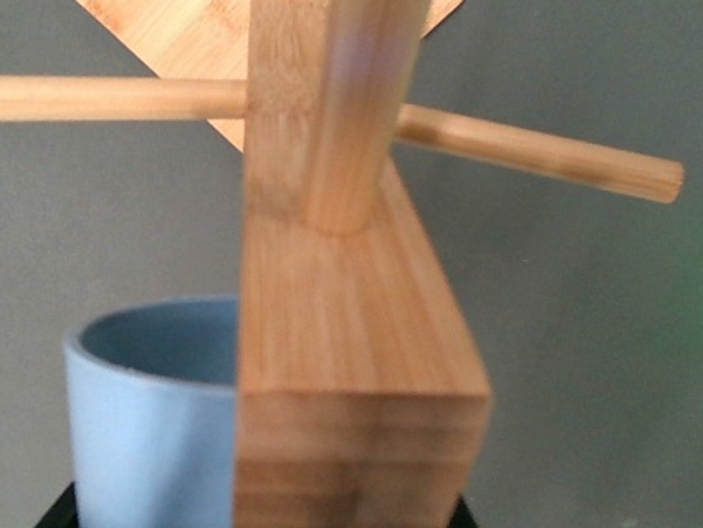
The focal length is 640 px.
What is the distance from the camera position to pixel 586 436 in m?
0.582

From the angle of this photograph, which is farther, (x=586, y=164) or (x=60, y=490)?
(x=60, y=490)

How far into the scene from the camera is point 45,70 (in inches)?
14.07

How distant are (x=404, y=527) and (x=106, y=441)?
0.055 meters

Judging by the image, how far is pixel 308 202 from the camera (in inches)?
3.53

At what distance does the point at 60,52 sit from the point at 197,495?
0.329 m

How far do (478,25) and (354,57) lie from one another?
0.336 meters

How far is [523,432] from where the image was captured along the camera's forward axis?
570 millimetres

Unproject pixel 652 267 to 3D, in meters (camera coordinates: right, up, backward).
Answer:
(0.220, -0.003, -0.491)

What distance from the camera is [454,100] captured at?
0.403 metres

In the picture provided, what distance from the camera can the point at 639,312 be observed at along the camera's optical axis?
51.2 centimetres

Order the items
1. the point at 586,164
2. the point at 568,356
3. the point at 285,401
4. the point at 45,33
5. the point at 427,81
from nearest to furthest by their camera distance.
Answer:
the point at 285,401
the point at 586,164
the point at 45,33
the point at 427,81
the point at 568,356

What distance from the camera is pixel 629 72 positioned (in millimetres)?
408

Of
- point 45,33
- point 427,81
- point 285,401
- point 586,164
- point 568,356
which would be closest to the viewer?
point 285,401

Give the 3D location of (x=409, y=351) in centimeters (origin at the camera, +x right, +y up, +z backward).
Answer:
(0.6, -1.0, -7.3)

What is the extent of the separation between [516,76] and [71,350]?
351 mm

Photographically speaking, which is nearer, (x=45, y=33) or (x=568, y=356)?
(x=45, y=33)

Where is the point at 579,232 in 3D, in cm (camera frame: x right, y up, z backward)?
(15.9, 2.2, -46.6)

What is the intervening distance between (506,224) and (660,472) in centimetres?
33.5

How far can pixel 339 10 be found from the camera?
69 mm

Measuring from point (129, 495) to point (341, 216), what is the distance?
2.41 inches

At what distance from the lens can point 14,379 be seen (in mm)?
472

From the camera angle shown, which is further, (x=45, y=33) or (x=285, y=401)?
(x=45, y=33)
